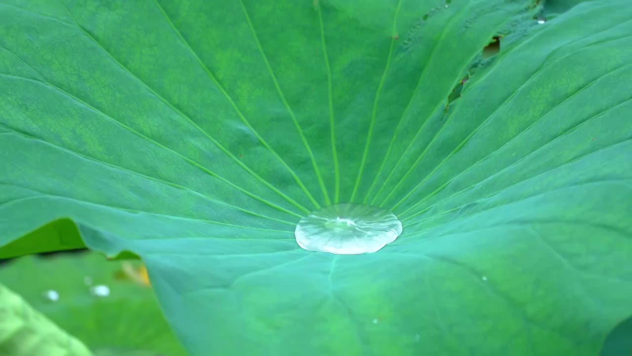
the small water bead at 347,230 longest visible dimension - 2.0 inches
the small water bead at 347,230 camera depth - 17.4 inches
